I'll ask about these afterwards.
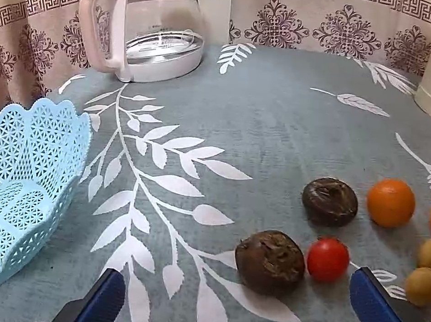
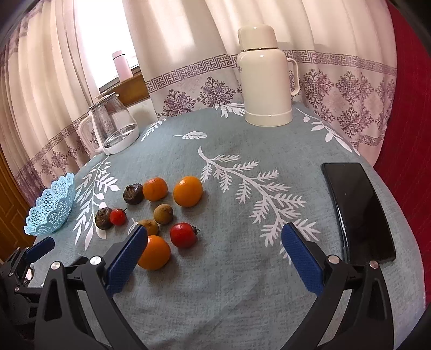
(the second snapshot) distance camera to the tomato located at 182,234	170mm
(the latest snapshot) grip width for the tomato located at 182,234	31mm
